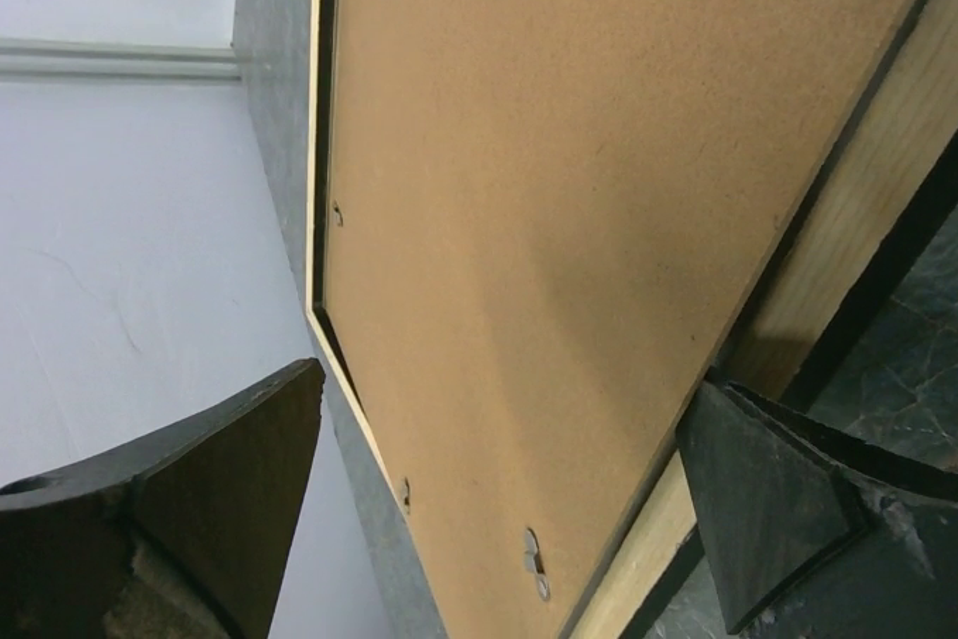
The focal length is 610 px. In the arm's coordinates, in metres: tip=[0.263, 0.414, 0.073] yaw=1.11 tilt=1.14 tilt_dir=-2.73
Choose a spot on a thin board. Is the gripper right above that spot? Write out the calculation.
Thin board: at (590, 110)
Spot straight below the gripper: (610, 345)
Error right in the picture ≈ -0.013 m
Error up in the picture ≈ 0.063 m
Picture right, in the arm's axes = (cos(yaw), sin(yaw)) = (cos(1.11), sin(1.11)) = (0.445, 0.896)
Picture up, in the arm's axes = (-sin(yaw), cos(yaw)) = (-0.896, 0.445)
Move = error right × picture right + error up × picture up = -0.013 × (0.445, 0.896) + 0.063 × (-0.896, 0.445) = (-0.062, 0.016) m
New position = tip + move = (0.263, 0.414) + (-0.062, 0.016) = (0.201, 0.430) m
Length of the move = √((-0.062)² + 0.016²) = 0.064 m
Lined up (within 0.02 m)? 0.064 ≥ 0.02, so no
